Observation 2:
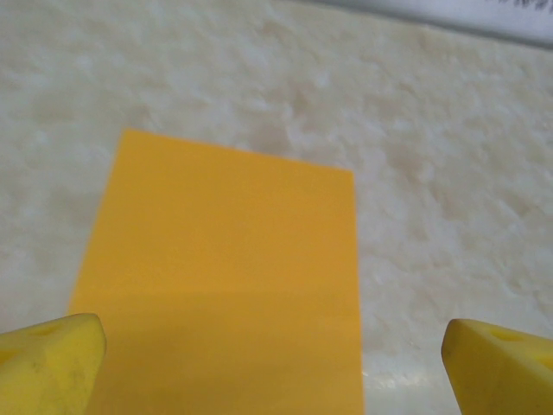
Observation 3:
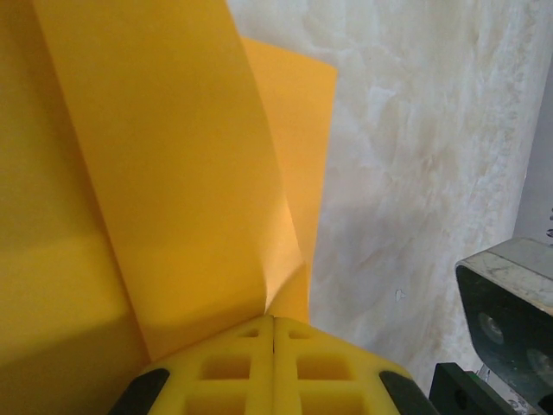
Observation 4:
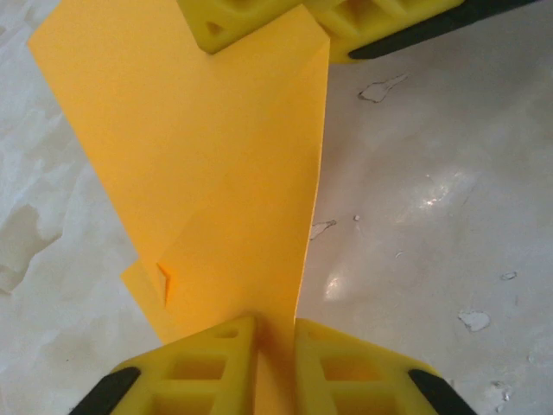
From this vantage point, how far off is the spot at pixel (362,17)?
About 64 mm.
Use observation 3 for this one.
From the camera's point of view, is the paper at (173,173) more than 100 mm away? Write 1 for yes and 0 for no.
0
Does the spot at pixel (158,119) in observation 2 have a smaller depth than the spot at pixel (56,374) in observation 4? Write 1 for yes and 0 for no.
0
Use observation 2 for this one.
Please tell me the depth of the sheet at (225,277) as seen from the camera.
About 239 mm.
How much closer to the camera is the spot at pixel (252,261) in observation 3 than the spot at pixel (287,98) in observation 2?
237 mm.
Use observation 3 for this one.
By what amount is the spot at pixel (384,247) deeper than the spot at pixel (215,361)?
About 80 mm.
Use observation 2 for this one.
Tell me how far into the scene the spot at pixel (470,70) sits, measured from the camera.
About 411 mm.
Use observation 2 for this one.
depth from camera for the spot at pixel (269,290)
About 242 mm.
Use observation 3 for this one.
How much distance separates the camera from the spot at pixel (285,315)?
About 100 mm.
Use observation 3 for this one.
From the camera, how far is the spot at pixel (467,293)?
About 107 mm.
